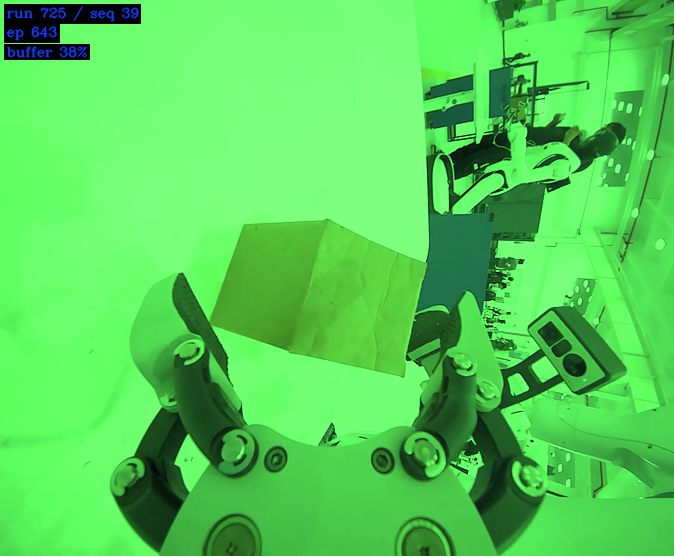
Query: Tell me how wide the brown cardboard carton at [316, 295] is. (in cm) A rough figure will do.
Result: Around 8 centimetres
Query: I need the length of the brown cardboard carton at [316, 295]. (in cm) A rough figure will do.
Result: Around 15 centimetres
